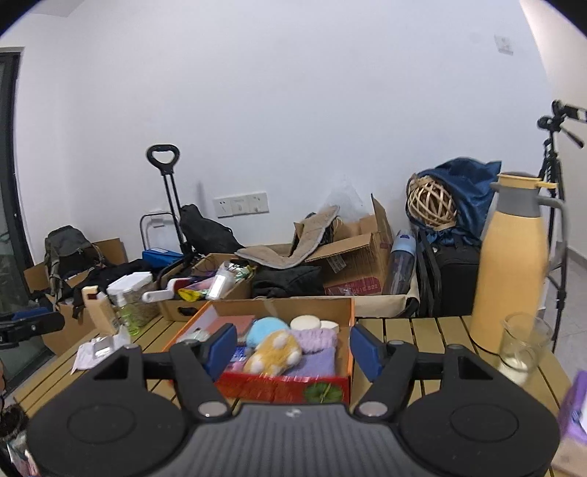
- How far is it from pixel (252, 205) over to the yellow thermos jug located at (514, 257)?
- Straight line: 101 centimeters.
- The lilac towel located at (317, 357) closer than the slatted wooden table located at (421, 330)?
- Yes.
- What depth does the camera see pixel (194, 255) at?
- The camera is 100 centimeters from pixel (194, 255).
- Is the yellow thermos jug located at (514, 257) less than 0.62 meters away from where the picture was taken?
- Yes.
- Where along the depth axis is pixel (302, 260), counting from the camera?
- Approximately 69 centimeters.
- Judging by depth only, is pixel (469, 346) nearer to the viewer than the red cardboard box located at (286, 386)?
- No.
